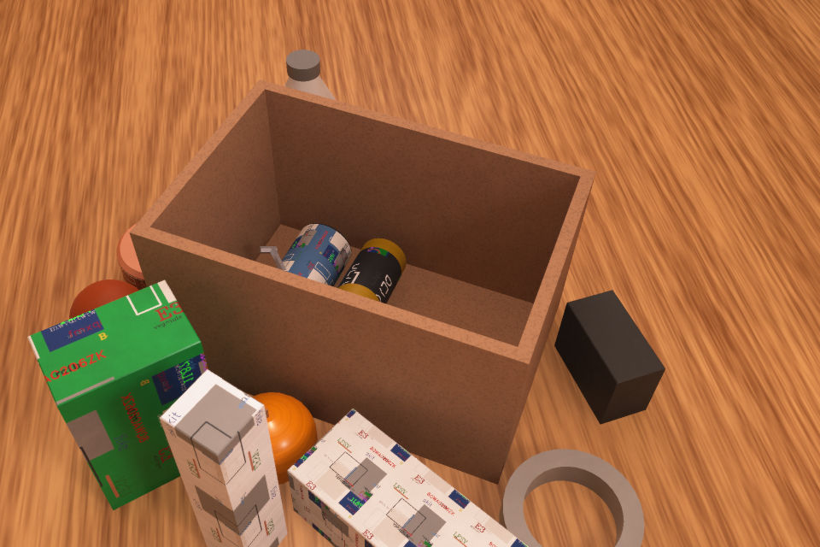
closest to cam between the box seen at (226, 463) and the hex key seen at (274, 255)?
the box
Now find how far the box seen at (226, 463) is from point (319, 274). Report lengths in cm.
27.9 centimeters
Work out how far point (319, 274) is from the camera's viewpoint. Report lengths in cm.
73.5 centimeters
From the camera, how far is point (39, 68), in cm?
99.5 centimeters
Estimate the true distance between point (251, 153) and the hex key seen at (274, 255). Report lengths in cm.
9.2 centimeters
